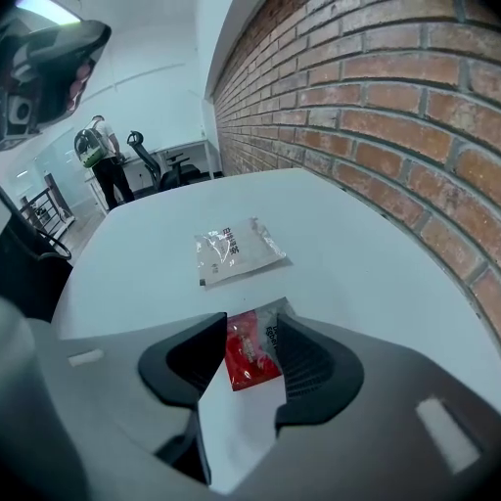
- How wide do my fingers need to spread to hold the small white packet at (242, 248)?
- Close to 3.6 inches.
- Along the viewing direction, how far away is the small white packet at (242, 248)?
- I'd estimate 6.9 inches.
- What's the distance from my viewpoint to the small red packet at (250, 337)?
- Somewhere near 4.4 inches.
